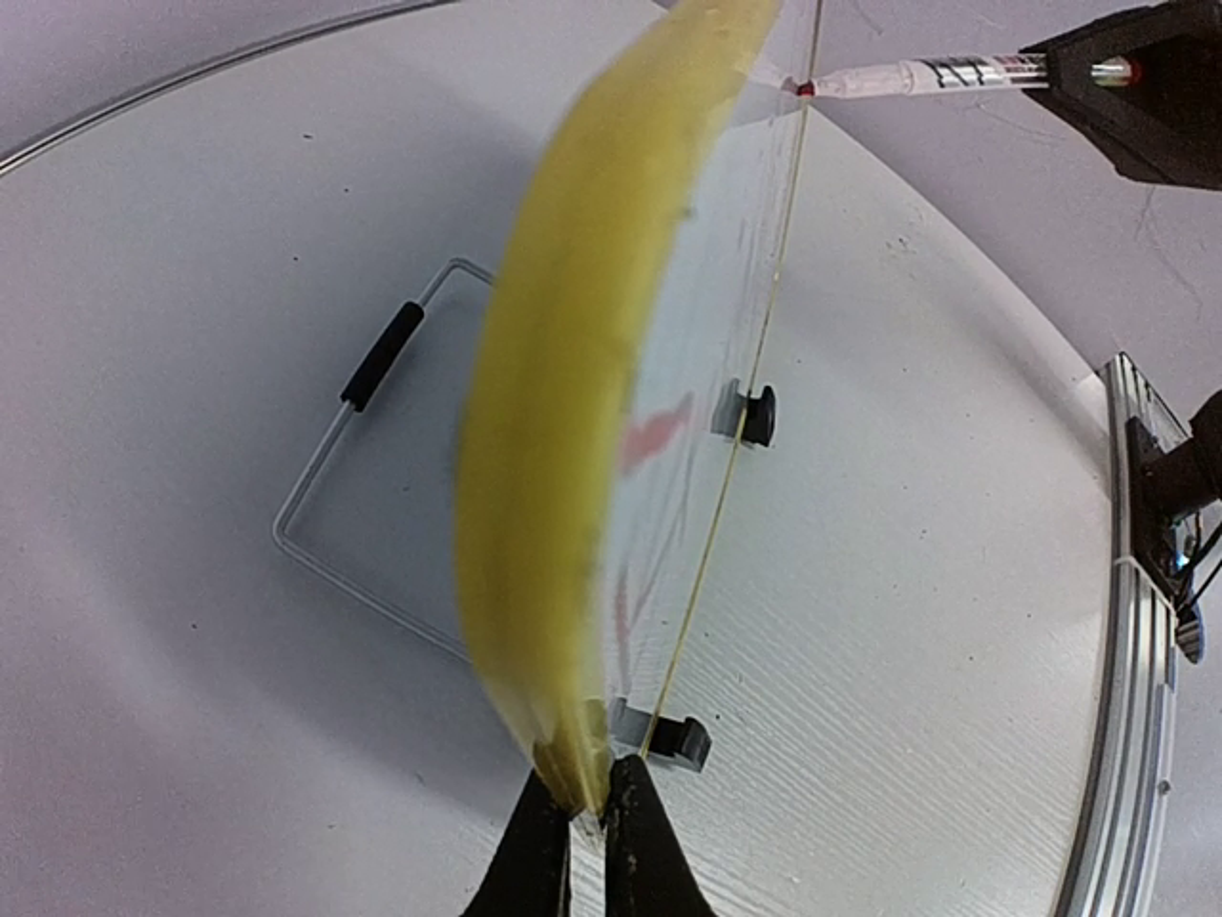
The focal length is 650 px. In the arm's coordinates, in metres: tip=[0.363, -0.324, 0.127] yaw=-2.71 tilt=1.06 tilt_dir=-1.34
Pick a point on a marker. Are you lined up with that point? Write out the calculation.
Marker: at (1007, 71)
Spot straight below the gripper: (469, 797)
Offset right in the picture ≈ 0.094 m
Offset up in the picture ≈ 0.158 m
Picture right, in the arm's axes = (cos(yaw), sin(yaw)) = (cos(-2.71), sin(-2.71)) = (-0.908, -0.418)
Picture up, in the arm's axes = (-sin(yaw), cos(yaw)) = (0.418, -0.908)
Move = offset right · picture right + offset up · picture up = 0.094 · (-0.908, -0.418) + 0.158 · (0.418, -0.908) = (-0.019, -0.183) m
Target = tip + move = (0.363, -0.324) + (-0.019, -0.183) = (0.344, -0.507) m
Length of the move = √((-0.019)² + (-0.183)²) = 0.184 m
Lined up (within 0.02 m)? 0.184 ≥ 0.02, so no
